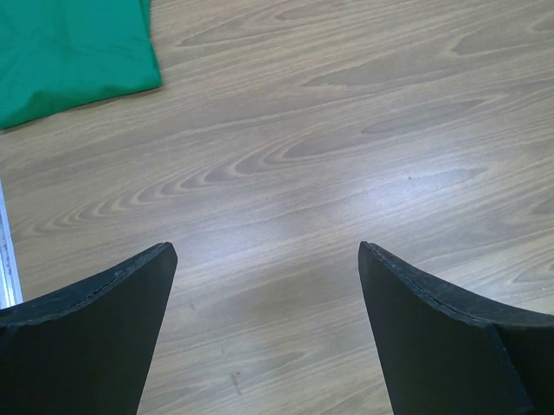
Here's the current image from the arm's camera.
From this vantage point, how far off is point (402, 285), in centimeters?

Approximately 9.7 centimeters

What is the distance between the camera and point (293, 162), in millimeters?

Approximately 384 millimeters

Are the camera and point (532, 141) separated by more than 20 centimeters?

Yep

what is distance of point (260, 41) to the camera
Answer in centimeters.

Approximately 40.4 centimeters

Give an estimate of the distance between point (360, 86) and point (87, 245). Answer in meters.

Approximately 0.358 meters

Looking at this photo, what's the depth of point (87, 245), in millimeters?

Approximately 366 millimeters

